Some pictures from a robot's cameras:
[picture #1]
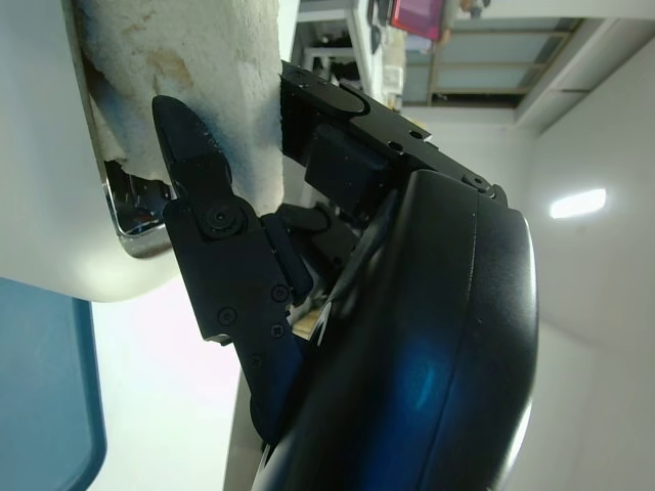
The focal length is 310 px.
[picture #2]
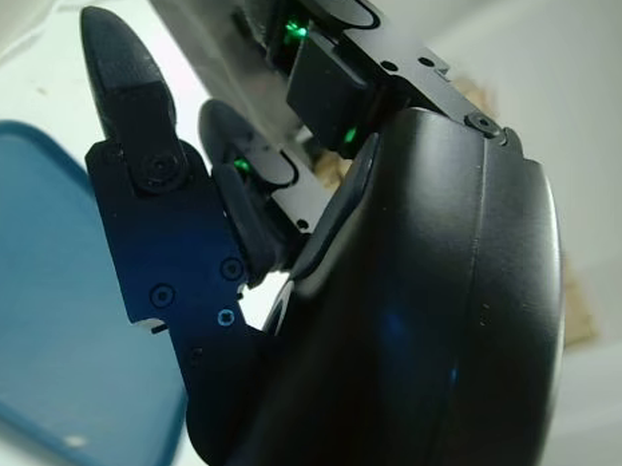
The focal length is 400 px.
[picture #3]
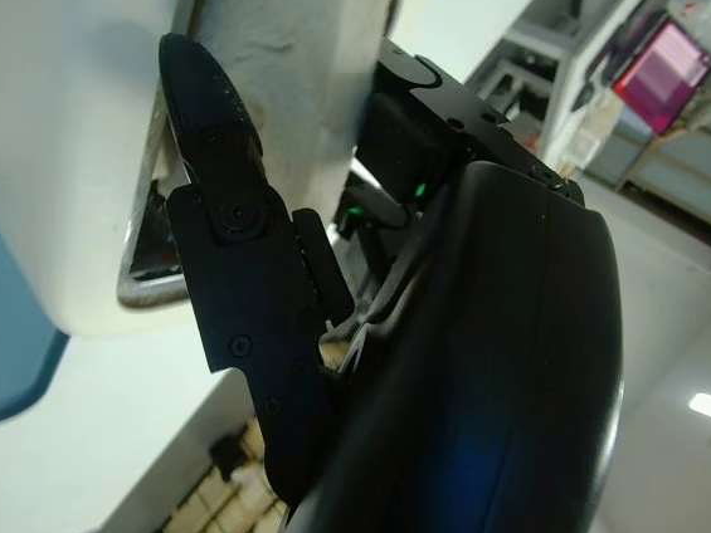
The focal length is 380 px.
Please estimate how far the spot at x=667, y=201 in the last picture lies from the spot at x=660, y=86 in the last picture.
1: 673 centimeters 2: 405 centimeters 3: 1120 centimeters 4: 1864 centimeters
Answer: 2
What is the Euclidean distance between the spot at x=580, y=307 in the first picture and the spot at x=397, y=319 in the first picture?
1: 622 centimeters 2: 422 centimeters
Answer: 2
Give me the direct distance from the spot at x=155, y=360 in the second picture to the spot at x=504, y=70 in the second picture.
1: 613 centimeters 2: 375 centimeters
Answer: 2
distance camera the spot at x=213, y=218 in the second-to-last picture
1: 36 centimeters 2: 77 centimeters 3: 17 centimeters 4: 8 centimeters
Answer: 4
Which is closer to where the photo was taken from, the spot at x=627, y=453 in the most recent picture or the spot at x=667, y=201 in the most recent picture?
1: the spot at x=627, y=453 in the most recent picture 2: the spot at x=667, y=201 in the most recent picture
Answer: 1
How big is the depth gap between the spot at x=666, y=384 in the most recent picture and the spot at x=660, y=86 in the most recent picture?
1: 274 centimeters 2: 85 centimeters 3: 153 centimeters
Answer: 1
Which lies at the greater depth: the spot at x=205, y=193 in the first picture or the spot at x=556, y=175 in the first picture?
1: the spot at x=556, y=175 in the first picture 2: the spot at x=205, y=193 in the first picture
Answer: 1
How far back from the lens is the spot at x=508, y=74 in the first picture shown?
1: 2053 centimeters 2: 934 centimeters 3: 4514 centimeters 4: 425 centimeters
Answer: 4
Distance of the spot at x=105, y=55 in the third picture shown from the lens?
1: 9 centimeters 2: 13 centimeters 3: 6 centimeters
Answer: 1
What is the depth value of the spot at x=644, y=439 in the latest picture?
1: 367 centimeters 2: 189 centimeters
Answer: 1
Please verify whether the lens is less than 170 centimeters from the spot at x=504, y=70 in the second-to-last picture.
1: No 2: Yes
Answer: 1
